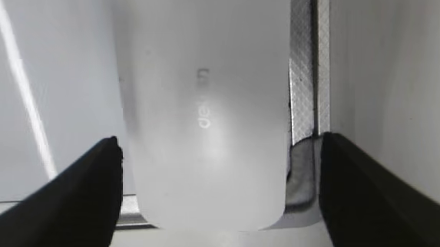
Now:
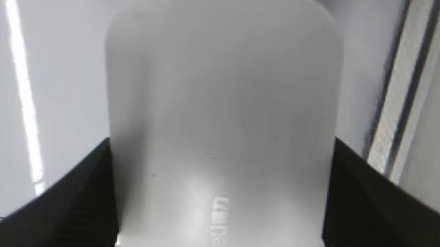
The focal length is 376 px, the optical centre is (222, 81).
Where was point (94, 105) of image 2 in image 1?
out of view
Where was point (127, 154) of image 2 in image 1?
moved
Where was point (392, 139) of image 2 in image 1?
[307, 29]
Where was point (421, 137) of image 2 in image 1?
[348, 29]
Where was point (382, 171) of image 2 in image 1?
[308, 70]
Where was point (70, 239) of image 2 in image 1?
on the gripper
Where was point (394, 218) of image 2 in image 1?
on the gripper
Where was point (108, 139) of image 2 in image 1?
on the gripper
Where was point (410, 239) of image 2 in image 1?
on the gripper
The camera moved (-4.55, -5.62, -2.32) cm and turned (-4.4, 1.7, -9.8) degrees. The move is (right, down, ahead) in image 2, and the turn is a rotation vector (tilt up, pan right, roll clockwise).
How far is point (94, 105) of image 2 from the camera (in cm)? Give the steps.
Match in image 1: out of view, so can't triangulate
Depth by eye: about 19.5 cm
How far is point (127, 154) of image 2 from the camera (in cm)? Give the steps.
Match in image 1: it moved, so can't triangulate
Depth by eye: about 10.7 cm
